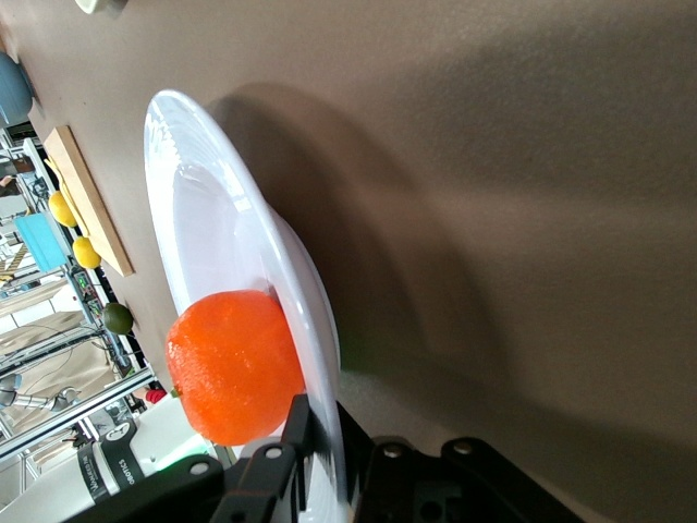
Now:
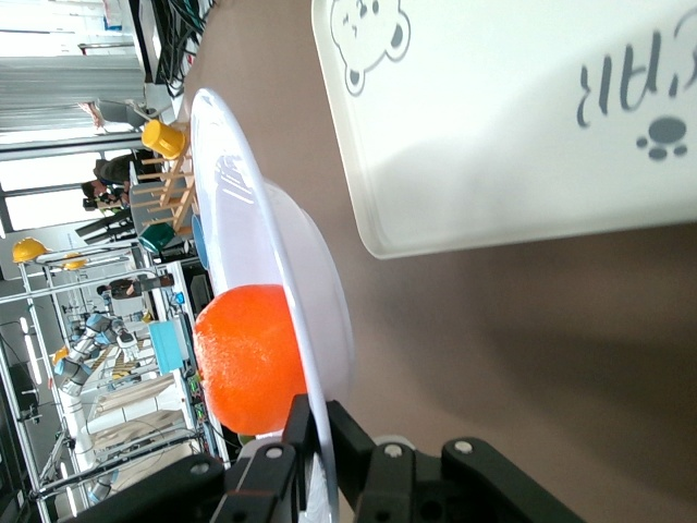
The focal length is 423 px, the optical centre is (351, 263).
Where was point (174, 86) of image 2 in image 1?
out of view
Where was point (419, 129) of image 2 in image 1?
out of view
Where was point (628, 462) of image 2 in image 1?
[363, 249]
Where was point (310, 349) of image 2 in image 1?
moved
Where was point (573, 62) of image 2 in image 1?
out of view
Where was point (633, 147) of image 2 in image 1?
out of view
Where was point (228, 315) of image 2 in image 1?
moved
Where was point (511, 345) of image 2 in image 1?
[233, 106]
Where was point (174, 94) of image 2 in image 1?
out of view
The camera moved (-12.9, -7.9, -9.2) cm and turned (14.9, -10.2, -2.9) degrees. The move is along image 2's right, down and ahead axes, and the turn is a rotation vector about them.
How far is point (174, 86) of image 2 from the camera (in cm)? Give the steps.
In image 1: out of view, so can't triangulate
Estimated depth ≈ 105.8 cm
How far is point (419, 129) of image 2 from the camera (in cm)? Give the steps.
In image 1: out of view, so can't triangulate
Estimated depth ≈ 32.7 cm
